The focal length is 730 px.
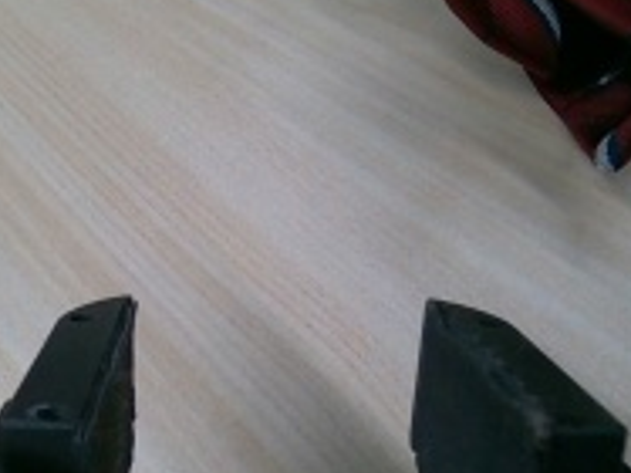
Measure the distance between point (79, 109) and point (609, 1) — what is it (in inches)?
4.60

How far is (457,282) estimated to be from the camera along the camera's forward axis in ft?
0.490

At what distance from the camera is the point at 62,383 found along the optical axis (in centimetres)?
7.3

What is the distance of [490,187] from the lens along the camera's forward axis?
6.22 inches

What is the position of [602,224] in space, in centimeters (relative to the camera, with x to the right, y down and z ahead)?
(5.4, -0.2, 15.2)

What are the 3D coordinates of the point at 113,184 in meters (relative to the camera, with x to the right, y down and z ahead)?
(-0.048, -0.012, 0.169)

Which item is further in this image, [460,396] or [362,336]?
[362,336]

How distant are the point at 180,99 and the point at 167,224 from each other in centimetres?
3.4

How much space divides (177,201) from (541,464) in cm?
11.1

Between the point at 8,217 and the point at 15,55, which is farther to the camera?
the point at 15,55

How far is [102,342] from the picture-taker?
8.3 centimetres

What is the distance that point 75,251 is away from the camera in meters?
0.161

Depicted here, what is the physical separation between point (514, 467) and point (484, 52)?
0.389 feet

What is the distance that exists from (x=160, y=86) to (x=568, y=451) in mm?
138

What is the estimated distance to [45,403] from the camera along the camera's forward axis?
0.069m

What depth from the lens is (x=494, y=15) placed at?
5.48 inches

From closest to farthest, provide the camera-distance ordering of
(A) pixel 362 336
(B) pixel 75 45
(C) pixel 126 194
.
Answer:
1. (A) pixel 362 336
2. (C) pixel 126 194
3. (B) pixel 75 45

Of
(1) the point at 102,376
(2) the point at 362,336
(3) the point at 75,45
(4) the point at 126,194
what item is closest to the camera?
(1) the point at 102,376

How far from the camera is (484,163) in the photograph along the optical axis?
0.161m

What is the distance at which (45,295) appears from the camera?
15.7 cm

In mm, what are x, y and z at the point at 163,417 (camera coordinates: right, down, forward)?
(-30, 36, 141)

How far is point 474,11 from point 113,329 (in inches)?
3.40

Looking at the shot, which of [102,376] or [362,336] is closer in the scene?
[102,376]
